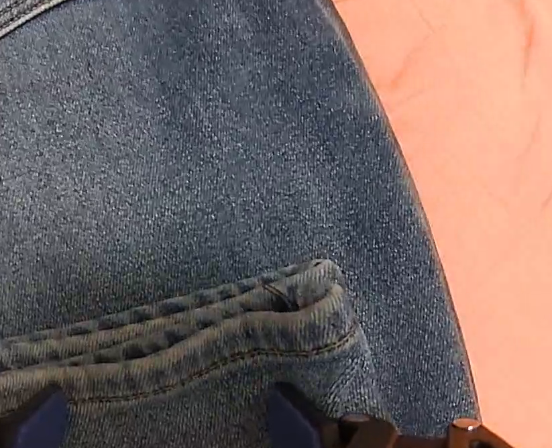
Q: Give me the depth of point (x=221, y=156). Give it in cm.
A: Around 17 centimeters
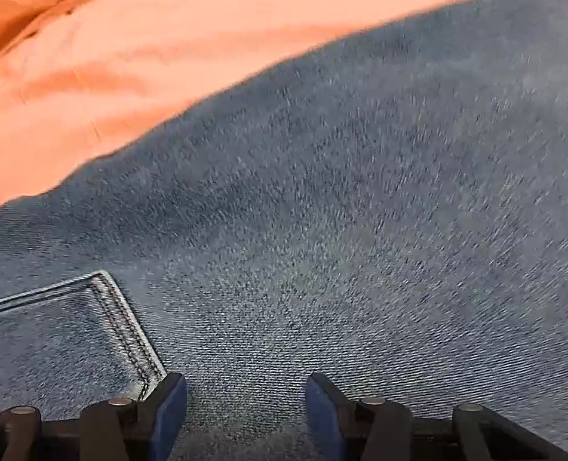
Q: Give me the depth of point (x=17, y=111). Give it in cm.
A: Around 36 centimeters
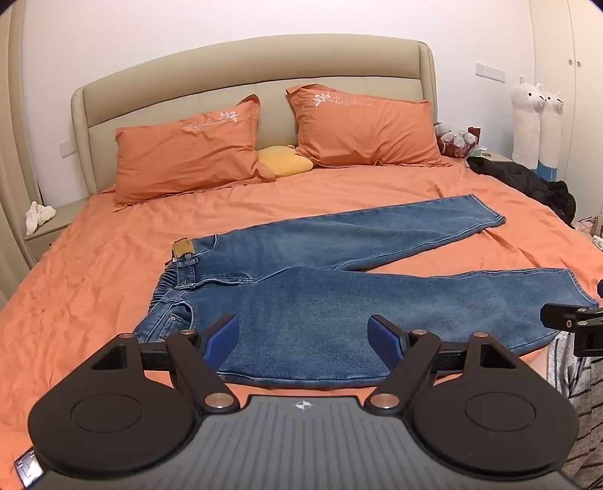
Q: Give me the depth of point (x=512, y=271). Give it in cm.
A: Around 48 centimeters
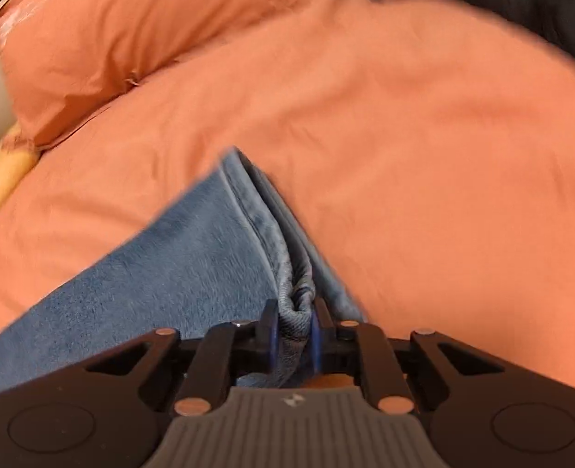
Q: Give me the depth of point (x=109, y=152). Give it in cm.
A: Around 43 centimeters
